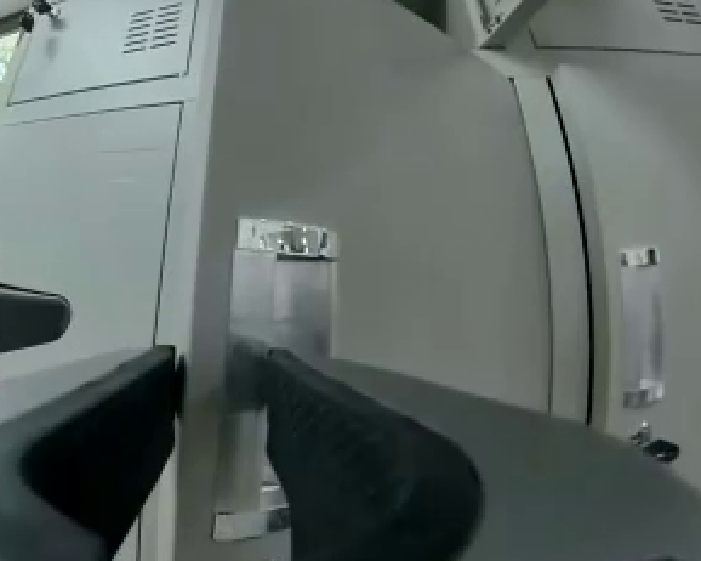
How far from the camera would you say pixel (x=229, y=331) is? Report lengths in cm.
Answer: The distance between the lens and pixel (x=229, y=331) is 11.4 centimetres.
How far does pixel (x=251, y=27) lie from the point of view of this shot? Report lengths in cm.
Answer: Pixel (x=251, y=27) is at a depth of 10.7 centimetres.
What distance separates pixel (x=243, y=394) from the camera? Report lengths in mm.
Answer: Along the camera's viewing axis, pixel (x=243, y=394) is 118 millimetres out.
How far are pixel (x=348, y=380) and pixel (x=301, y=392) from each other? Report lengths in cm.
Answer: The vector from pixel (x=348, y=380) to pixel (x=301, y=392) has a length of 1.3 centimetres.
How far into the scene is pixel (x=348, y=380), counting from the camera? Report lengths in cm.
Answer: Measured from the camera, pixel (x=348, y=380) is 9.5 centimetres away.
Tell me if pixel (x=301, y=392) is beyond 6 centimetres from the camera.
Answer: yes
